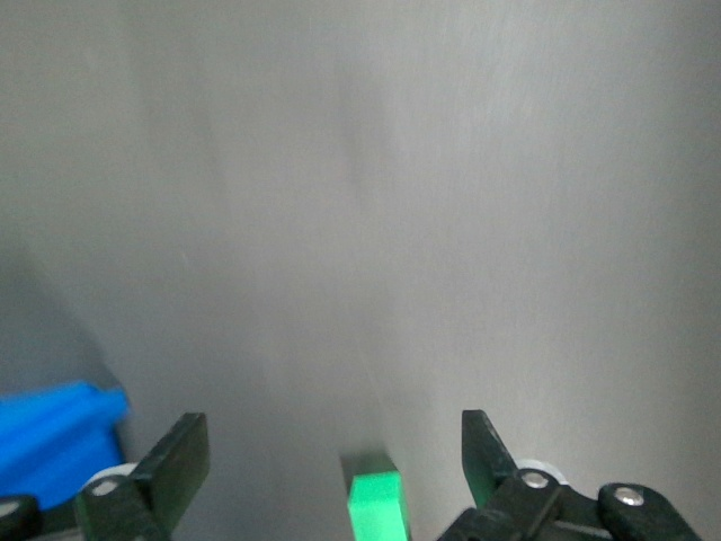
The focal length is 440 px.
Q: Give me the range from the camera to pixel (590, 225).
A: 289 mm
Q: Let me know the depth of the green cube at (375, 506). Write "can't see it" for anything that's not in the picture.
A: 289 mm
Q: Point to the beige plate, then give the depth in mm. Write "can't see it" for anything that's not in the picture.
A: can't see it
